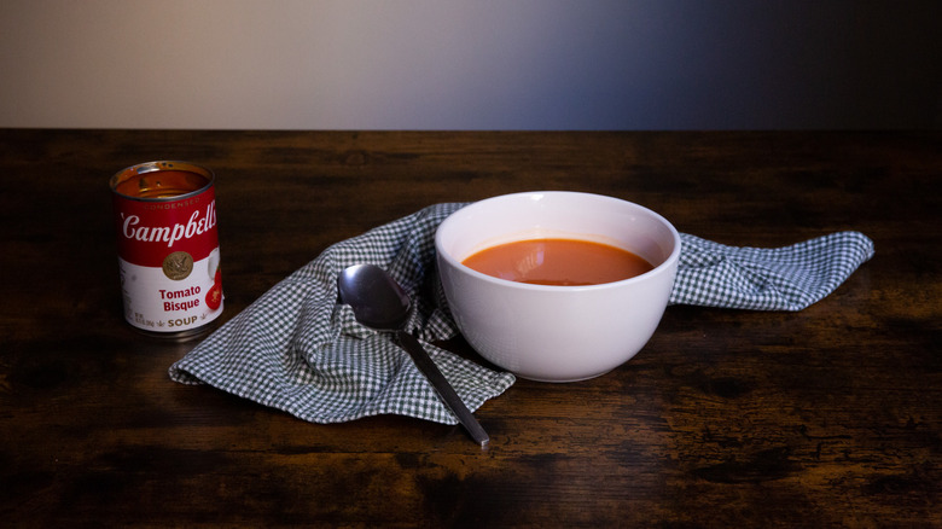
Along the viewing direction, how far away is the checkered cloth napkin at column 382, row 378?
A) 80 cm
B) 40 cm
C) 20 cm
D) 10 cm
A
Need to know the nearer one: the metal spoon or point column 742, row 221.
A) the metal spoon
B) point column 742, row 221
A
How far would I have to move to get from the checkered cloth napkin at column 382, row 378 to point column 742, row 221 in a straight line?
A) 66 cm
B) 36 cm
B
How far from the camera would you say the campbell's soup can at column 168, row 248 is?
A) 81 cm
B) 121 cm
A
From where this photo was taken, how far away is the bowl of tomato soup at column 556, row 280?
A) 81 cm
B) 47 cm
A
